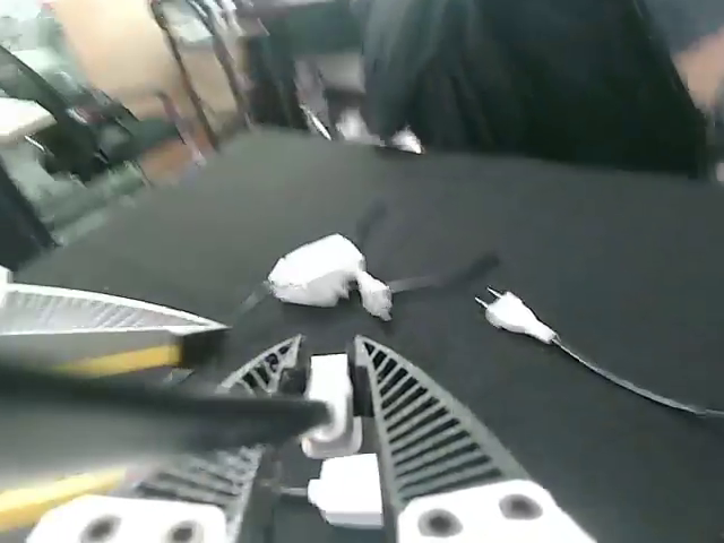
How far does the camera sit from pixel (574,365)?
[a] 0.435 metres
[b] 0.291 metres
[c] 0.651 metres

[b]

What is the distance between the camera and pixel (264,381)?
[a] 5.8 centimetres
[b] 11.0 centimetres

[b]

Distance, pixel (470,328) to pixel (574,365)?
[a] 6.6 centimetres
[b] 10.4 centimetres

[a]

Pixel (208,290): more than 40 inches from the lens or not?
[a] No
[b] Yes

[a]

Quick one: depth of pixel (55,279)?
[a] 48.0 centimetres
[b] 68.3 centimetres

[a]

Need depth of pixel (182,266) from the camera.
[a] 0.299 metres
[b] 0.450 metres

[b]

